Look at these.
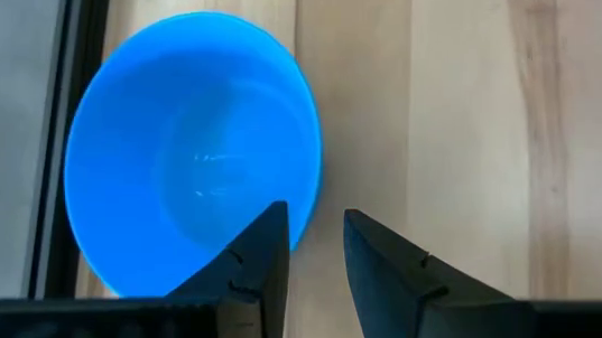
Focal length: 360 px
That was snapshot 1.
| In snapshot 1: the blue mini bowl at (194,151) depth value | 18.9 cm. |
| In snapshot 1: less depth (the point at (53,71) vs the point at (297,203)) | The point at (297,203). |
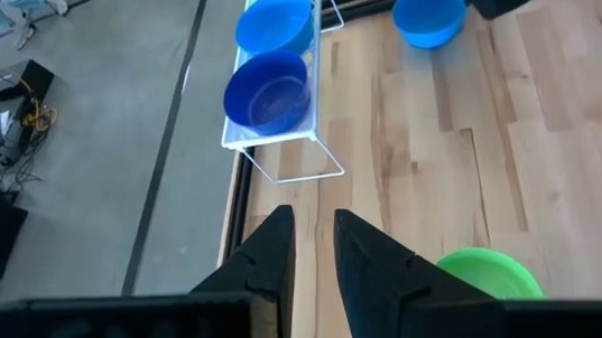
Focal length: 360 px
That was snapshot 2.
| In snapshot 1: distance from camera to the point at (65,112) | 20.3 cm. |
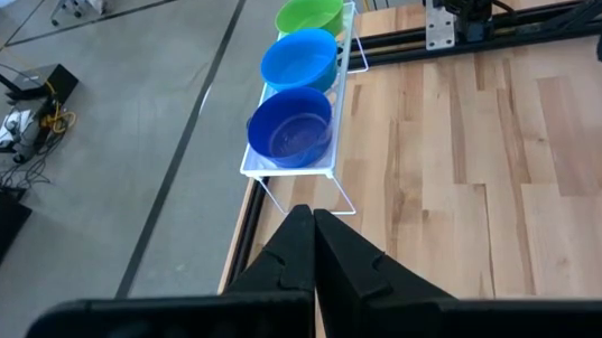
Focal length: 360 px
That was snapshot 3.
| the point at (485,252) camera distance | 49.5 cm. |
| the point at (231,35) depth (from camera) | 262.1 cm. |
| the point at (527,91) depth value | 60.0 cm. |
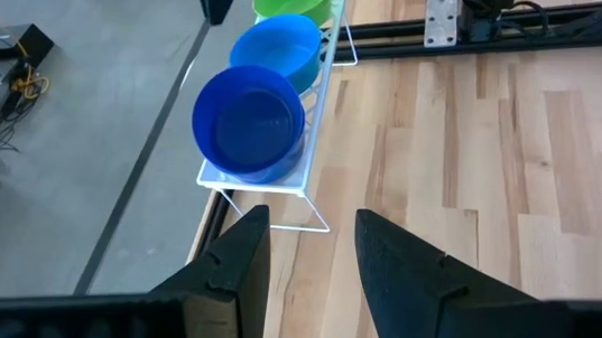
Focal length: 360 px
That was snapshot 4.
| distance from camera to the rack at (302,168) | 39.7 cm. |
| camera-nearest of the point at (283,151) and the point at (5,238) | The point at (283,151). |
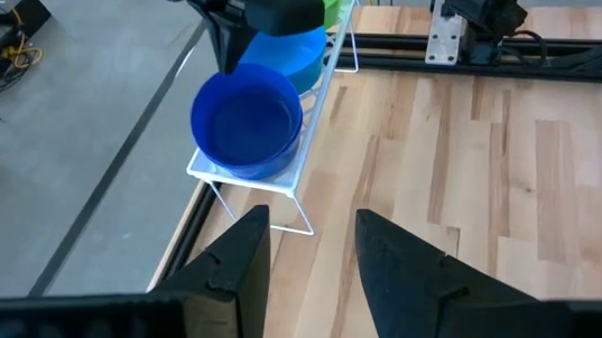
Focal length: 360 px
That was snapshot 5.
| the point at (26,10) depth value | 263.5 cm. |
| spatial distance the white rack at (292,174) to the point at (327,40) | 22.3 cm. |
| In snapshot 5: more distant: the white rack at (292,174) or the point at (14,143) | The point at (14,143). |
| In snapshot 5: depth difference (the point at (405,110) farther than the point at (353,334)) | 16.0 cm. |
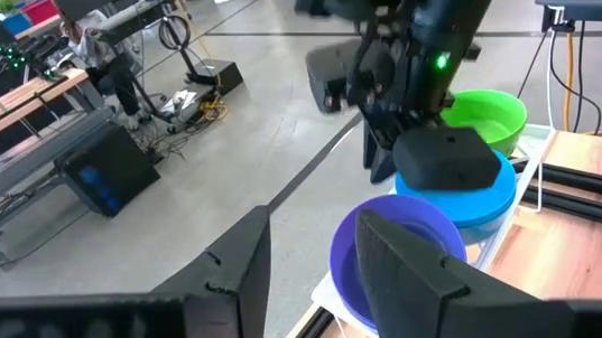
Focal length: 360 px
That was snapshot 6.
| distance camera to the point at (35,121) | 254.7 cm. |
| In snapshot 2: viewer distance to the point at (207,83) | 212.2 cm. |
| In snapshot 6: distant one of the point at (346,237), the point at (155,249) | The point at (155,249). |
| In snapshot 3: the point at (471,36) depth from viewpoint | 66.0 cm. |
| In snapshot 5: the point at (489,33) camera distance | 55.1 cm. |
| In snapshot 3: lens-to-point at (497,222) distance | 51.1 cm. |
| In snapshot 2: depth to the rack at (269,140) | 46.3 cm. |
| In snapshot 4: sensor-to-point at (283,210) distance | 55.5 cm. |
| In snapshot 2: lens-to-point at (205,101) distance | 205.9 cm. |
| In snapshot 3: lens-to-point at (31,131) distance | 268.7 cm. |
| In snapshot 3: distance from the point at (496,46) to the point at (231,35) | 227.5 cm. |
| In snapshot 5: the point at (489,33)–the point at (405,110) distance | 16.4 cm. |
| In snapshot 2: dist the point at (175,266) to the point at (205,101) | 93.7 cm. |
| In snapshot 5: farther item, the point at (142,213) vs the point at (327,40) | The point at (142,213). |
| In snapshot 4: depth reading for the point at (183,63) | 225.4 cm. |
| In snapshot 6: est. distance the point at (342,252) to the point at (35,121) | 298.0 cm. |
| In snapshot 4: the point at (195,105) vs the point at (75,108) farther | The point at (75,108). |
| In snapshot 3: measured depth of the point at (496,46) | 66.0 cm. |
